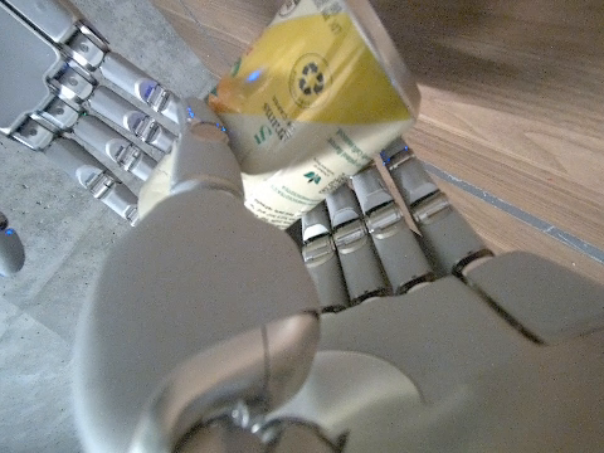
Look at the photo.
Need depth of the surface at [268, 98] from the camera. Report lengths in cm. 10.5 cm
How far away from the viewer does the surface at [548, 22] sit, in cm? 12.0 cm
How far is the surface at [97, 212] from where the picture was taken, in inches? 30.4 in
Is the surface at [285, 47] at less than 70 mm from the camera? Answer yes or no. no
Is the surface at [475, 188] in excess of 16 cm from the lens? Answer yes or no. yes
